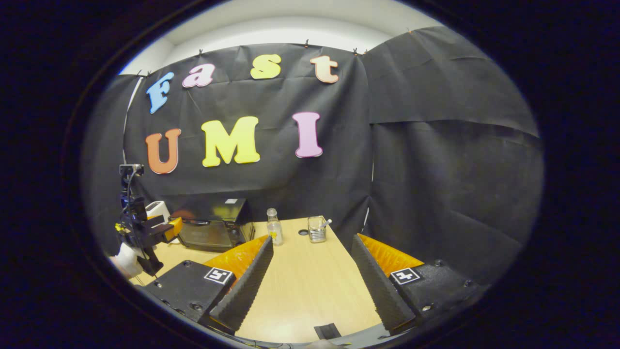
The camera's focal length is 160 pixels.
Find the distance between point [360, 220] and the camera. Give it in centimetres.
105.3 cm
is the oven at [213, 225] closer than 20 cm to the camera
no
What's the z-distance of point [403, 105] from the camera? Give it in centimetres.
63.5 cm
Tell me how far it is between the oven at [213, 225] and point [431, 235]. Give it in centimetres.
96.6 cm
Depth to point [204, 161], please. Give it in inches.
30.0 in
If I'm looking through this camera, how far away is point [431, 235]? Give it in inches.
21.4 in
